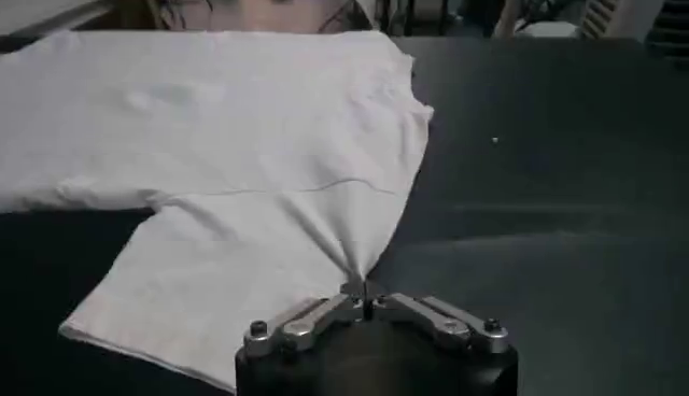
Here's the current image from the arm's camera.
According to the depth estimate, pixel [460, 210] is 11.5 in from the camera.
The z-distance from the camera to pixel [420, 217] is 11.3 in.
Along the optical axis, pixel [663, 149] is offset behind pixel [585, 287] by 4.5 in.
